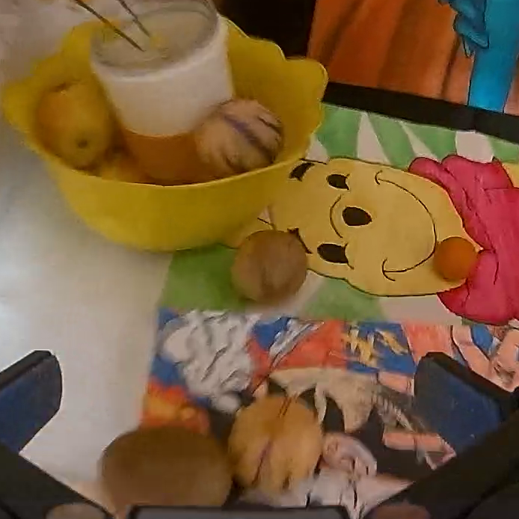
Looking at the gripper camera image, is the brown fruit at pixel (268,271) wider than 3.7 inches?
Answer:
no
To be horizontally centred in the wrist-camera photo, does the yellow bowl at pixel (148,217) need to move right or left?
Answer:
right
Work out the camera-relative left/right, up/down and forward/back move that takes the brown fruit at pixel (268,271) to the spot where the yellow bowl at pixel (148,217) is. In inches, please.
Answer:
2.9 to the left, 1.3 up, 0.3 back
